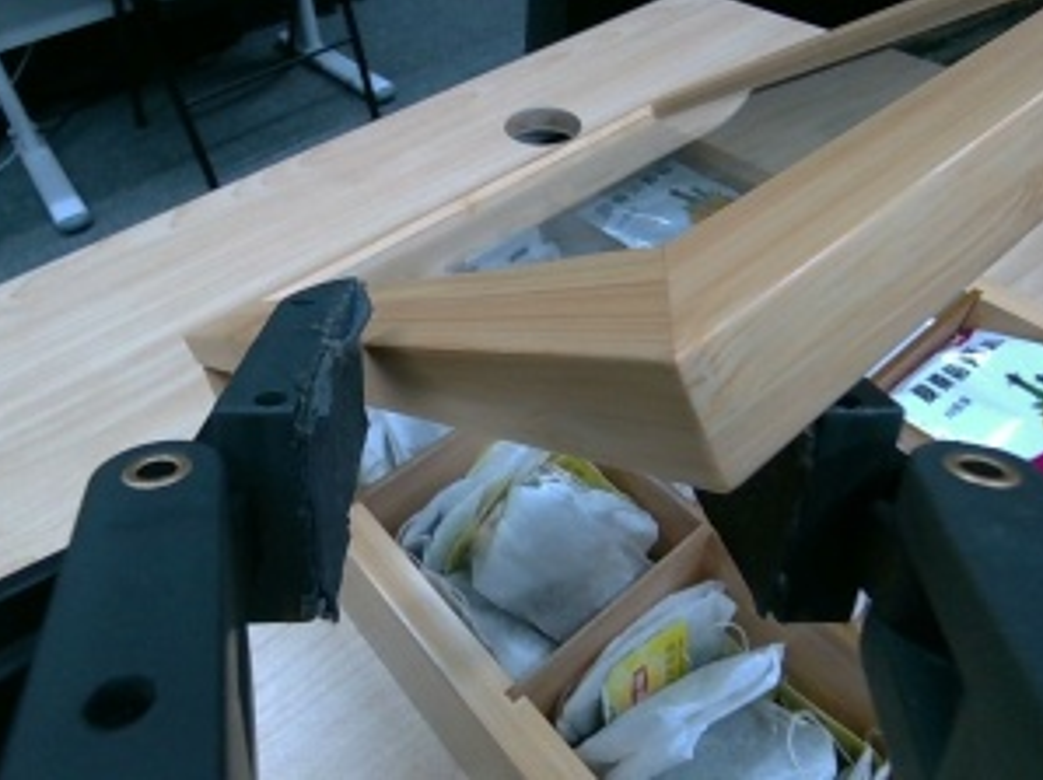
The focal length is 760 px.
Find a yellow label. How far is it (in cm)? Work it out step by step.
Location: (652, 666)
Opposite edges: (602, 699), (687, 642)
Size in the image = √((687 - 602)² + (699 - 642)²) = 102 px
True size ≈ 2.7 cm
Depth = focal length · true size / size in the image = 760 · 2.7 / 102 = 20.1 cm
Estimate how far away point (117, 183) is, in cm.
173.3
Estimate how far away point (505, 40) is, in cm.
215.5
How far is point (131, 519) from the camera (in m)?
0.068
